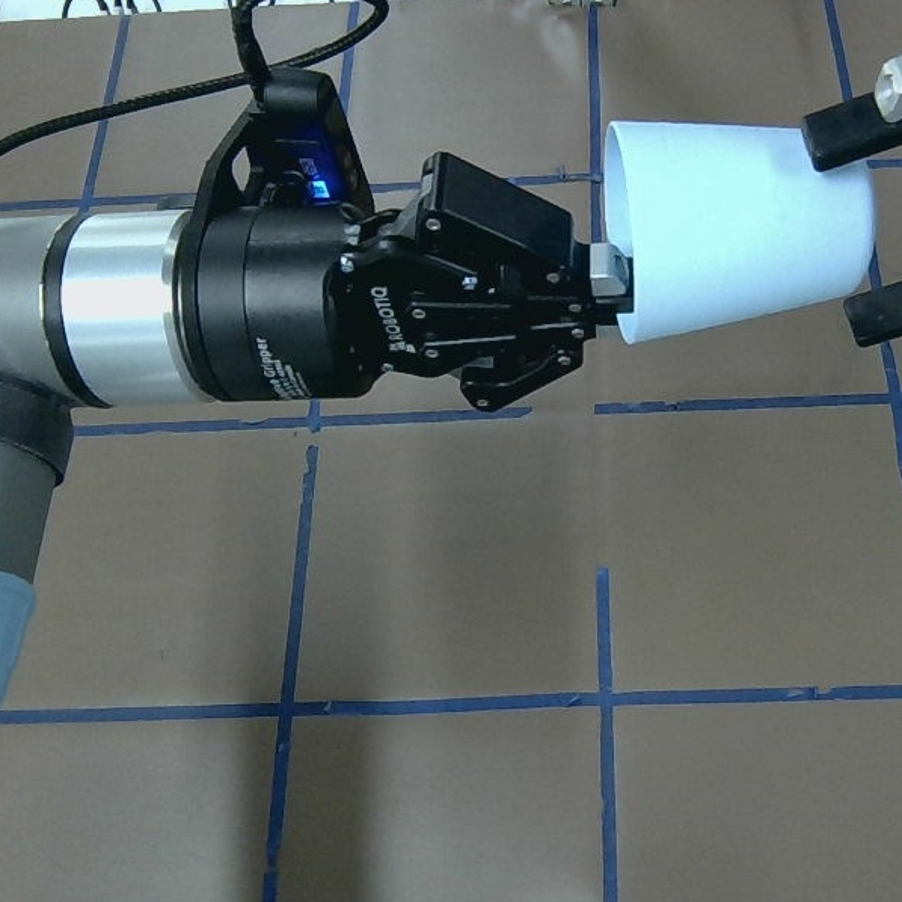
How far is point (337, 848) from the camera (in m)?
0.748
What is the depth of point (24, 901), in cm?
74.8
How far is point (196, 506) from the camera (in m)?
0.867
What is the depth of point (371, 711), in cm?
79.3
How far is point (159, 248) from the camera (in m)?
0.379
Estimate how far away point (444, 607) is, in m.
0.821
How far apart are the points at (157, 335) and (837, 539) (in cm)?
58.5
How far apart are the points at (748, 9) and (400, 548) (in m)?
0.637
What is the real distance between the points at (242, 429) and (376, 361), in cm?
52.0
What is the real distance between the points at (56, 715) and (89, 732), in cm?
3.0
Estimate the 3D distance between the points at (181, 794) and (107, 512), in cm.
24.2
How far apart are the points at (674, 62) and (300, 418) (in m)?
0.501
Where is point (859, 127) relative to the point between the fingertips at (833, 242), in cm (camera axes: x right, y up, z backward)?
-0.3, 2.8, 4.7
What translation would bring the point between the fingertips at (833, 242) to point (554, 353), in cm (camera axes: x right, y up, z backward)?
-10.1, -3.7, -4.0
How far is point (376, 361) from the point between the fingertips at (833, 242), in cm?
18.2
